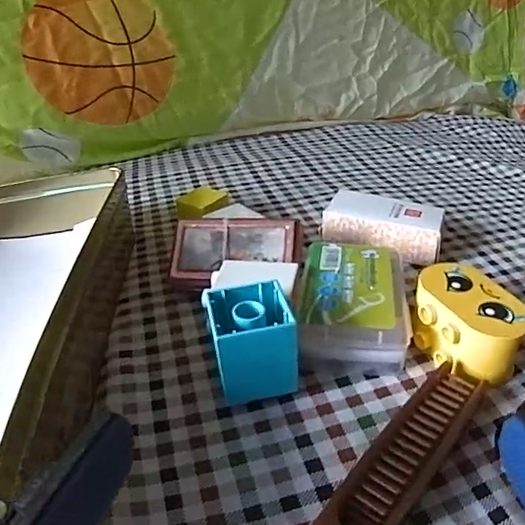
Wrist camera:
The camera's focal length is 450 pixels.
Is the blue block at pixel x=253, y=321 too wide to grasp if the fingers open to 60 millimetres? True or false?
False.
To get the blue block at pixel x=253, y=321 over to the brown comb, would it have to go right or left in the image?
right
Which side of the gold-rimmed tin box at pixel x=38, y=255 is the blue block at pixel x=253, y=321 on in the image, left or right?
right
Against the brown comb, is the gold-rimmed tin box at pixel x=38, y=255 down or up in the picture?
up
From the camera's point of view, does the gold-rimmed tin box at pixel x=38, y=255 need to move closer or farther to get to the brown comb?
closer
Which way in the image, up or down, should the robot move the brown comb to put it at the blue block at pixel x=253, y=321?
up
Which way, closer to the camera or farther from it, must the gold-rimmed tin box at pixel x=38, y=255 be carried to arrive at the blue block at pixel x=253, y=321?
closer
